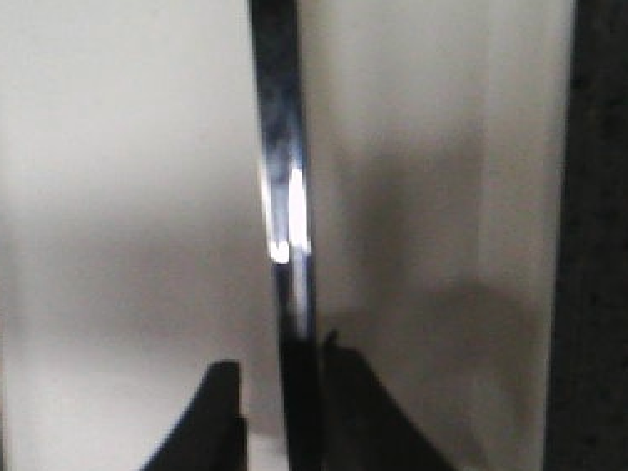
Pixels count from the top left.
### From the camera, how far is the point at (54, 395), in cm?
The depth is 13.8 cm.

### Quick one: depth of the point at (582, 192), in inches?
About 4.9 in.

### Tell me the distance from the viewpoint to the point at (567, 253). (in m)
Depth: 0.126 m.

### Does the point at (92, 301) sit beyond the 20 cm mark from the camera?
No.

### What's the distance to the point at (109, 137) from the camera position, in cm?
Looks like 12.5 cm.

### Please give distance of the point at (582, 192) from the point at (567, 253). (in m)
I get 0.009 m.

